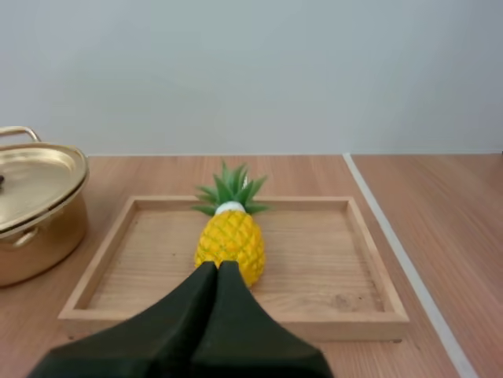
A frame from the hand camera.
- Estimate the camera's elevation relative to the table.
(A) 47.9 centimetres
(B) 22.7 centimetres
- (B)
